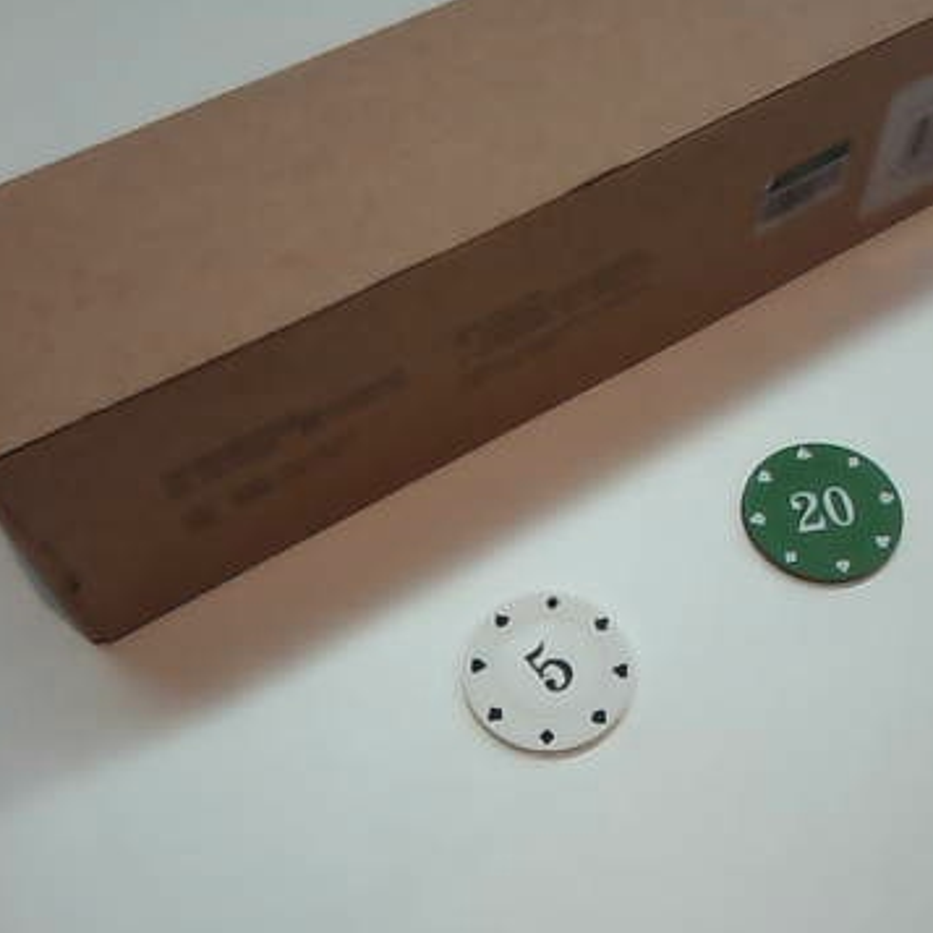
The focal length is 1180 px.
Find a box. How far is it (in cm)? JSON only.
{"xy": [453, 246], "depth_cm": 23.5}
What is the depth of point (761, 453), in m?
0.295
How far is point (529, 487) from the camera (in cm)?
28.8
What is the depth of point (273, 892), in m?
0.241
